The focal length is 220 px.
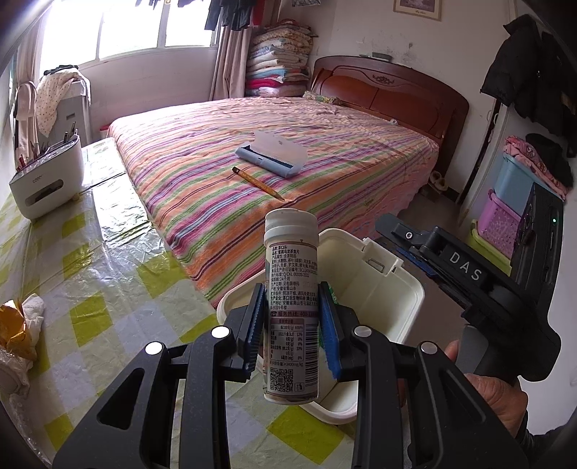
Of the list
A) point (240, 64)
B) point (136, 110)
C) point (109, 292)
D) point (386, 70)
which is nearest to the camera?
point (109, 292)

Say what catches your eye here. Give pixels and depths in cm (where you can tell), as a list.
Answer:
- yellow checked cloth (108,289): 19.2 cm
- white tablet bottle (291,307): 9.7 cm
- white organiser box (47,177)
- cream trash bin (375,285): 30.9 cm
- striped bed (274,159): 45.5 cm

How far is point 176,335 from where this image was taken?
0.176 meters

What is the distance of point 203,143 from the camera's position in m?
0.547

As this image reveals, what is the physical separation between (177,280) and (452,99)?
2224mm

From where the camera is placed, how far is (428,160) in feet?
3.850

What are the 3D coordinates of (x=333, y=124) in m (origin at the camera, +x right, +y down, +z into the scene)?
(0.219, -0.565, 0.999)

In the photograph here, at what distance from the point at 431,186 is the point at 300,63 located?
2036 mm

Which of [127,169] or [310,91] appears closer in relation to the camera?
[127,169]

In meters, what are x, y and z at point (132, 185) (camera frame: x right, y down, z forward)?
(-0.328, -0.107, 0.368)

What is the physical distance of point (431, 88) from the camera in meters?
1.340

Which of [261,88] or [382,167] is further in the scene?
[261,88]

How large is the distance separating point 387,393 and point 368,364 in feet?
0.046

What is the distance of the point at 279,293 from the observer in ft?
0.334

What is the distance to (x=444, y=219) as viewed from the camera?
139.7cm

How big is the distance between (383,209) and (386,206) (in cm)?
1.9

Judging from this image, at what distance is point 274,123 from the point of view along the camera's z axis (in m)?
0.796

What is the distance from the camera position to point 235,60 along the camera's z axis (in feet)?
6.568
